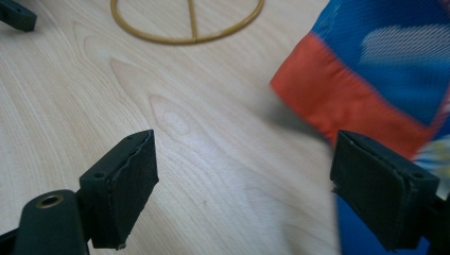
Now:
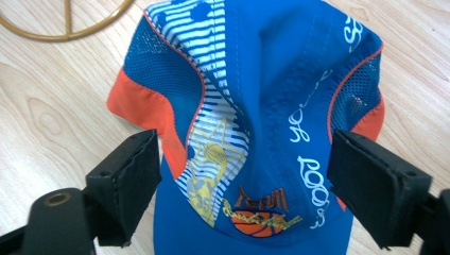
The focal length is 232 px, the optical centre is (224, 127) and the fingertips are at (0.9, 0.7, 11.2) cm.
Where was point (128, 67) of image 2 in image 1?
[332, 24]
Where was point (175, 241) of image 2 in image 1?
out of view
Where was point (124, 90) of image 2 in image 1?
[310, 62]
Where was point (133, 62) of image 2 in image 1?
[343, 15]
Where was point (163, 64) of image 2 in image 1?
[390, 16]
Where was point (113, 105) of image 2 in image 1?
[282, 85]
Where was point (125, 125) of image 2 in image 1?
[271, 125]
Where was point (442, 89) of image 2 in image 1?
out of view
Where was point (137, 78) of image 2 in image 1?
[337, 41]
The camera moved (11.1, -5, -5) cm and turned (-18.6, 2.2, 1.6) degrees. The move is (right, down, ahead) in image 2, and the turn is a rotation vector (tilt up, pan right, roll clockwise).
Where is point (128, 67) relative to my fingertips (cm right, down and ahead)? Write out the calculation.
In image 1: (332, 24)
Lens distortion: small
With the camera's turn undone = (332, 24) rotated by (18.6, -2.2, -1.6) degrees = (341, -86)
Parallax in x = 341 - 128 = 213 px
Pixels from centre = 341 - 224 = 117 px
Depth = (focal length * move right - pixels from centre * move ahead) / parallax = (232 * 11.1 - 117 * (-5)) / 213 = (2575.2 - (-585)) / 213 = 3160.2 / 213 = 14.8 cm
Right of the camera = (x - centre x) * depth / focal length = (128 - 224) * 14.8 / 232 = -6.1 cm
Down from the camera = (y - centre y) * depth / focal length = (67 - 127) * 14.8 / 232 = -3.8 cm
Offset = (right, down, depth) - fingertips = (-6.1, -3.8, 14.8) - (0.9, 0.7, 11.2) = (-7.0, -4.5, 3.6) cm
Between the fingers? no
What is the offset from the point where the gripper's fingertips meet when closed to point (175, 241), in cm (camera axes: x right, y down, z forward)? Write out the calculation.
In image 1: out of view, so can't triangulate
Estimated depth ≈ 16.3 cm
Right of the camera = (x - centre x) * depth / focal length = (175 - 224) * 16.3 / 232 = -3.4 cm
Down from the camera = (y - centre y) * depth / focal length = (241 - 127) * 16.3 / 232 = 8.0 cm
Offset = (right, down, depth) - fingertips = (-3.4, 8.0, 16.3) - (0.9, 0.7, 11.2) = (-4.3, 7.3, 5.1) cm
Between the fingers? no
